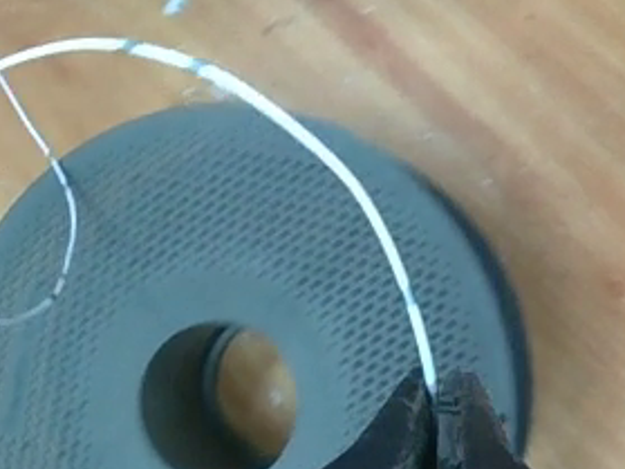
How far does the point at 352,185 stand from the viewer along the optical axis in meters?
0.309

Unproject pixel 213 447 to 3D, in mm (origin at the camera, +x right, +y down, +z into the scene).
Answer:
(-34, 77, 356)

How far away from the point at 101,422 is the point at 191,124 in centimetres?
10.5

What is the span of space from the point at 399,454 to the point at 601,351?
0.875 feet

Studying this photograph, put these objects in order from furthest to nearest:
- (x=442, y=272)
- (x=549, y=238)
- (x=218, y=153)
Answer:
(x=549, y=238)
(x=218, y=153)
(x=442, y=272)

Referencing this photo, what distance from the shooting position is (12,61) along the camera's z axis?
0.431 m

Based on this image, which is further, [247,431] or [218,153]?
[247,431]

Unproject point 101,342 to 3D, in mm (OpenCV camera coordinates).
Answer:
(-69, 37, 342)

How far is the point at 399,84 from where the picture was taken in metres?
0.383

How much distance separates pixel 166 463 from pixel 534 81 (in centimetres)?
19.3

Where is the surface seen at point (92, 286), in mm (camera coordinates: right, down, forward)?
(-72, 18, 344)

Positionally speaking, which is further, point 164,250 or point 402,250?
point 164,250

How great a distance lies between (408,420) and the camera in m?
0.117

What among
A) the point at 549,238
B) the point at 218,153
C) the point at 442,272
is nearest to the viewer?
the point at 442,272

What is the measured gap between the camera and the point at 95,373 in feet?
1.122

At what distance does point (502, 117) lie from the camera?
36.9 cm

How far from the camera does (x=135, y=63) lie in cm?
41.9

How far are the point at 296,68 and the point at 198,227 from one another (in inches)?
3.77

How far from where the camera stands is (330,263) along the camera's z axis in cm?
31.8

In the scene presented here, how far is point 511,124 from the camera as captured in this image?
1.206 feet

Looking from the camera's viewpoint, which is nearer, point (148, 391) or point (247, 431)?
point (148, 391)

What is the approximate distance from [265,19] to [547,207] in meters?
0.138

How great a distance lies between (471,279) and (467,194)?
0.249 ft
